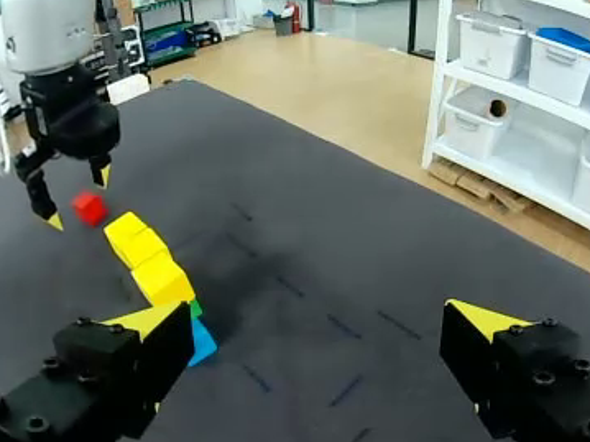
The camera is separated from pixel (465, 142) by 1.43 m.
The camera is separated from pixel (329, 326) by 0.29 m.
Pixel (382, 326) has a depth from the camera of 0.28 m.
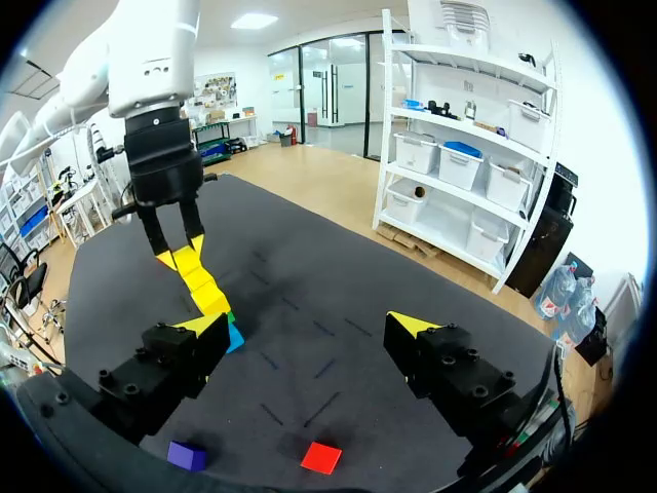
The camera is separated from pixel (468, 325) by 0.26 m.
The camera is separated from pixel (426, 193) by 1.42 m.
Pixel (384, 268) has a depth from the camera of 0.37 m.
